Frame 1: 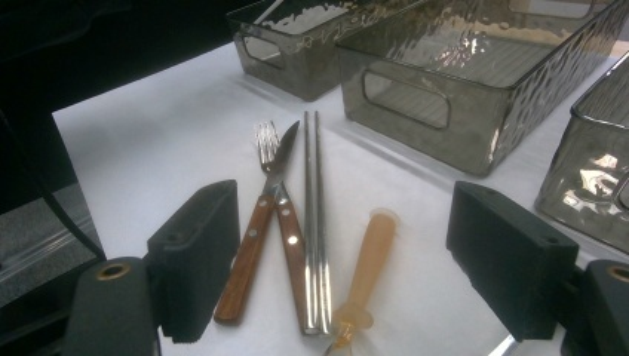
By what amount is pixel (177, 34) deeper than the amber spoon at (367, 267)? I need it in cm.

around 81.5 cm

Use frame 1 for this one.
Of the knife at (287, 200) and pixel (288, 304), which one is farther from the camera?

the knife at (287, 200)

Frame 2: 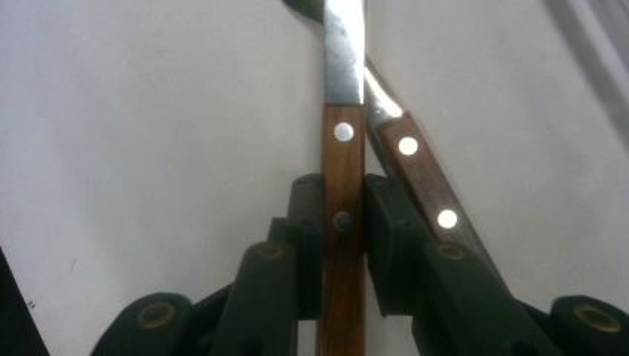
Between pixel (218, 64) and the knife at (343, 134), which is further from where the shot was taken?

pixel (218, 64)

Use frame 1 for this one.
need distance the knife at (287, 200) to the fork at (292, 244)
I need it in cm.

around 4.2 cm

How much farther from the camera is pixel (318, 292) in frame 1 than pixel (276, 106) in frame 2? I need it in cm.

7.5 cm

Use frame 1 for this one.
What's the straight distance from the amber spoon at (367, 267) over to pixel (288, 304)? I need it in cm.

around 5.3 cm

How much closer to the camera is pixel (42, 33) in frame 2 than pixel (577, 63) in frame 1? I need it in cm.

14.8 cm

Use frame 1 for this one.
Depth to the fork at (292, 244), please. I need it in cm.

around 21.5 cm

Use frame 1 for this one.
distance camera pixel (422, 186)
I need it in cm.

around 25.0 cm

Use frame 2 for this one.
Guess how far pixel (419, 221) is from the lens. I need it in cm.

around 7.2 cm

